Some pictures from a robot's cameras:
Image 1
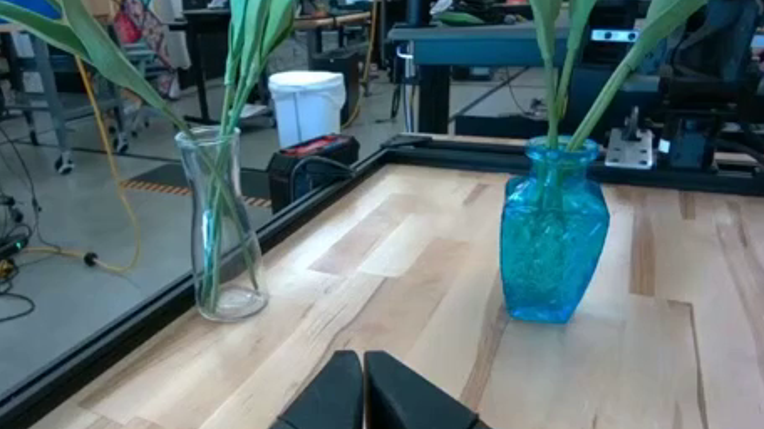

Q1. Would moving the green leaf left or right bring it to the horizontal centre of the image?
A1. right

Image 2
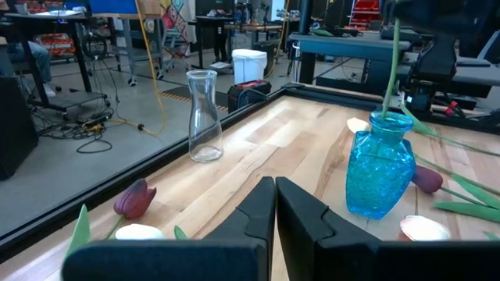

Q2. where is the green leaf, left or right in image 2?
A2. right

